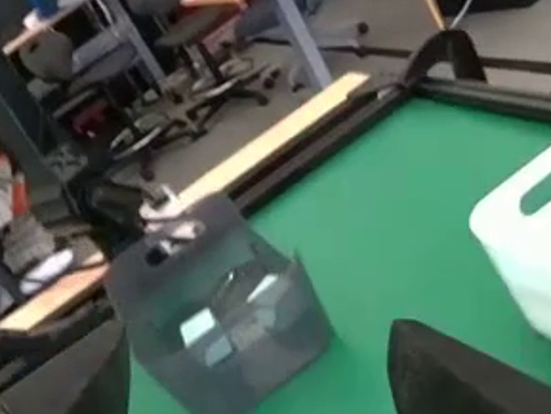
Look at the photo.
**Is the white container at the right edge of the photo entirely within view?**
No, part of the white container is cut off by the edge of the photo.

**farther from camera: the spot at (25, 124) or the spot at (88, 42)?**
spot at (88, 42)

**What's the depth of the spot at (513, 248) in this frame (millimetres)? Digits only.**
340

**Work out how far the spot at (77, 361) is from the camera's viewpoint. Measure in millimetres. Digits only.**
82

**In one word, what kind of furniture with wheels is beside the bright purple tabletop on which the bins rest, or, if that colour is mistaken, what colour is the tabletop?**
Green

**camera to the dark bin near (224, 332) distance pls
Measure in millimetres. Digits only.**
410

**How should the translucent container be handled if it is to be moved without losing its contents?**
It should be gripped firmly by a wall and kept upright so that the items inside do not spill out.

